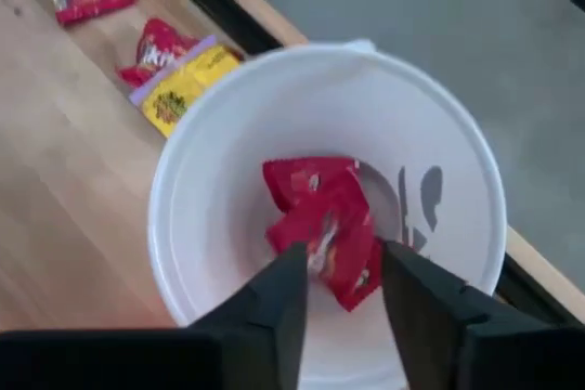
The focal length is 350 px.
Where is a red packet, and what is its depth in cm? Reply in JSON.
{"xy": [295, 177], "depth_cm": 23.8}
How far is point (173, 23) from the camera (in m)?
0.291
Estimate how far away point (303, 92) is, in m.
0.180
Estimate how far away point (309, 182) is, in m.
0.235
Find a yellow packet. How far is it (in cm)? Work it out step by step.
Position in the image: (168, 102)
Endpoints: (152, 121), (224, 47)
Apparent span = √((224 − 152)² + (121 − 47)²) = 103 px
Real span ≈ 8.0 cm
Distance from the camera = focal length × real span / apparent span = 350 × 8.0 / 103 = 27.2 cm
